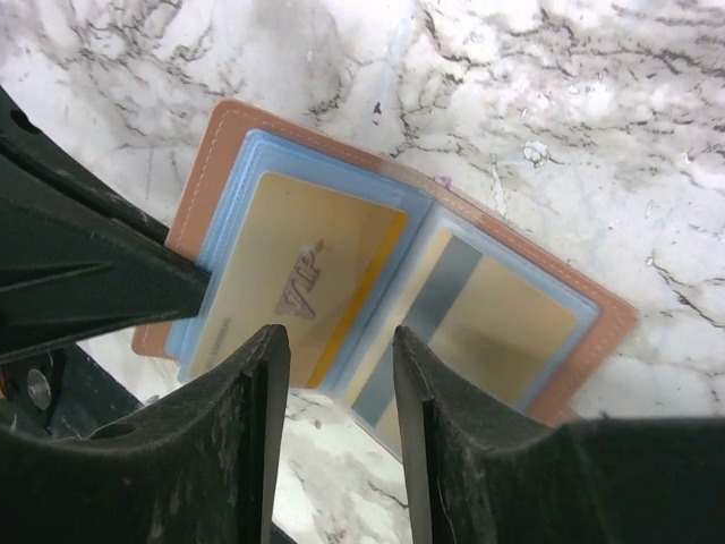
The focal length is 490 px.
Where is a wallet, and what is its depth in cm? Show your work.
Location: (344, 249)
Edge pixels: (172, 226), (580, 385)
Size in pixels = √((580 - 172)² + (385 - 226)²) = 438 px
Actual size ≈ 14.4 cm
Depth = focal length × actual size / size in pixels = 490 × 14.4 / 438 = 16.1 cm
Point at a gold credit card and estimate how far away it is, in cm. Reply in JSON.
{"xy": [318, 237], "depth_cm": 16.7}
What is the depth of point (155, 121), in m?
0.253
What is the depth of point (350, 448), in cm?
22.0
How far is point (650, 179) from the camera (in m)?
0.144
